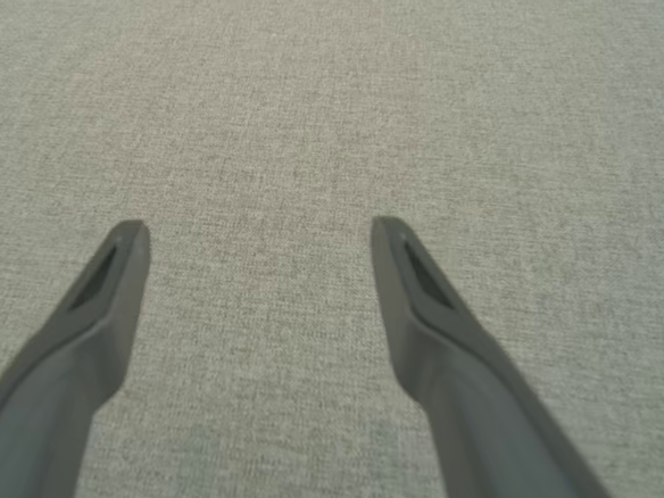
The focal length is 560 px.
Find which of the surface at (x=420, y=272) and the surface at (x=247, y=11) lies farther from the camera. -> The surface at (x=247, y=11).
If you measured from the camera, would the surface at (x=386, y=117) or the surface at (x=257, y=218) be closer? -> The surface at (x=257, y=218).
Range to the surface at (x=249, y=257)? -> 0.182 m.
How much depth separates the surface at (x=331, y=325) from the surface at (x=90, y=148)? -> 0.039 m.
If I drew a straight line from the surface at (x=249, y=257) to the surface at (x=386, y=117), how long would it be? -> 0.087 m.
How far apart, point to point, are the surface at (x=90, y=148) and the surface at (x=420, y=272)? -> 0.162 m.
